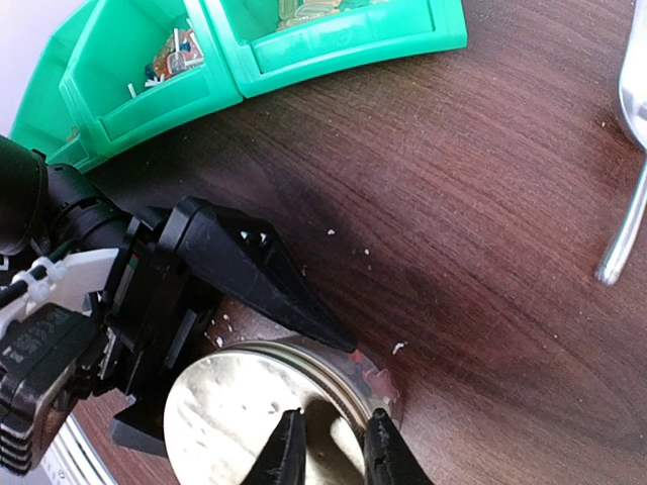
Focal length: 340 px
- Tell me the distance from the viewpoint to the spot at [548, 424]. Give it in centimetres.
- ~12.3 centimeters
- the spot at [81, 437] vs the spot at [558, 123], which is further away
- The spot at [81, 437]
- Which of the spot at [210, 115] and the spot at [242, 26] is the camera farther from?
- The spot at [210, 115]
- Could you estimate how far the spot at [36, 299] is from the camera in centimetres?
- ~7.8 centimeters
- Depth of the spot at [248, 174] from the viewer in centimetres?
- ~20.0 centimeters
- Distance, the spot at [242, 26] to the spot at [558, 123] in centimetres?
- ~17.4 centimeters
